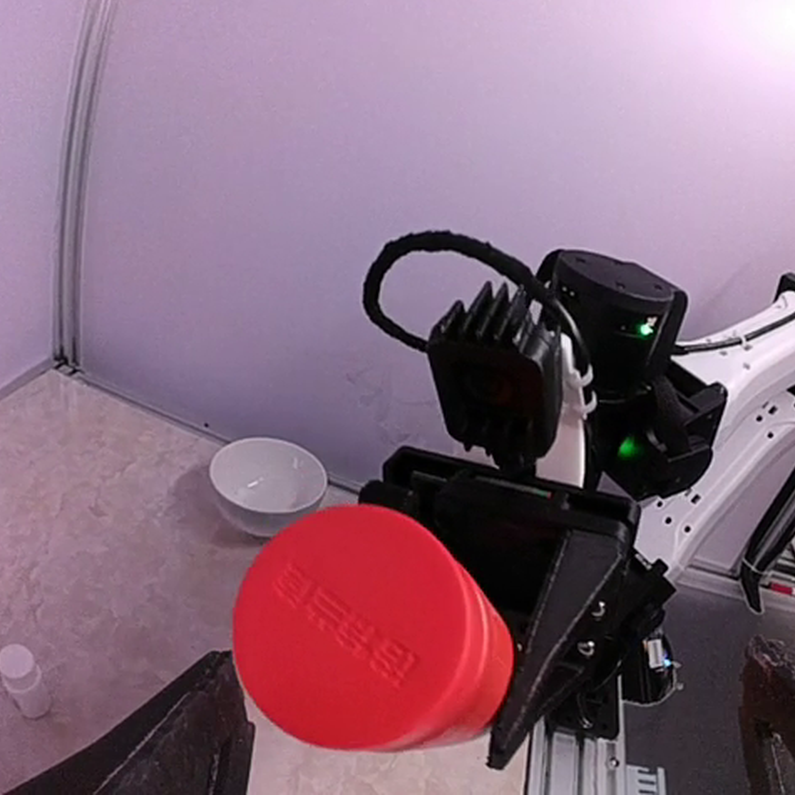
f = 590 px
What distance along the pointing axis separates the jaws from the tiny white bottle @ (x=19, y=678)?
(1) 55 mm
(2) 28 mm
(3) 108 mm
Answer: (3) 108 mm
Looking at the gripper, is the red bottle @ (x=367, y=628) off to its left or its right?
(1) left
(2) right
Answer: (1) left
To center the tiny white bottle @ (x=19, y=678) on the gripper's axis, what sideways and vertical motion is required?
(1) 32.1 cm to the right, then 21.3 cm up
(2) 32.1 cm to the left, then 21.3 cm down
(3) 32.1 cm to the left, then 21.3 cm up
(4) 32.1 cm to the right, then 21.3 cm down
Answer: (2) 32.1 cm to the left, then 21.3 cm down
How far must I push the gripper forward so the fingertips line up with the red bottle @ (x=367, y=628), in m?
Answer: 0.009 m.
